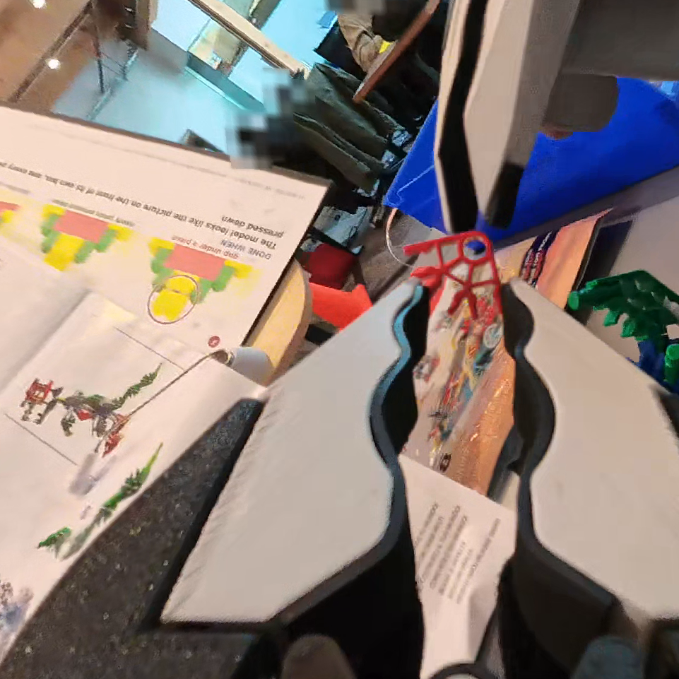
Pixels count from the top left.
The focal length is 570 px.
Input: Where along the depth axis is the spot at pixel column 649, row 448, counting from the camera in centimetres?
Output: 7.5
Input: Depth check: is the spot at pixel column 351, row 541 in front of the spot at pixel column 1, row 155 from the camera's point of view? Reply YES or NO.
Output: YES
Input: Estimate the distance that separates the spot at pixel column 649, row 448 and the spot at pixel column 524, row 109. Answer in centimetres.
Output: 8.5
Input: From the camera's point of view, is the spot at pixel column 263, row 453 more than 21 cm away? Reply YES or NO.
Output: NO
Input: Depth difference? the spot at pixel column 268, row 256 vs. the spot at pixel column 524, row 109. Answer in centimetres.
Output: 20.2
